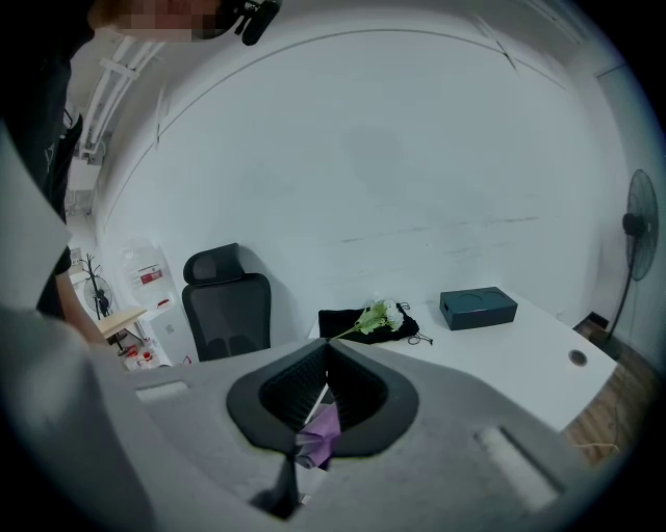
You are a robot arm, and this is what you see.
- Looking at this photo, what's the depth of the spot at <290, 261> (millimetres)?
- approx. 654 millimetres
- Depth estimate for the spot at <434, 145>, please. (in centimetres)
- approx. 45 centimetres
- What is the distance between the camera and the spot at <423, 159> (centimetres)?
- approx. 47 centimetres
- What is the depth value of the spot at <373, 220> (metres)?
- approx. 0.56 metres
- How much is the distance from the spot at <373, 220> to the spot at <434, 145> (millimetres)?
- approx. 390 millimetres
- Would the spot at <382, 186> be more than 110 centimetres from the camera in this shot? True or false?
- false
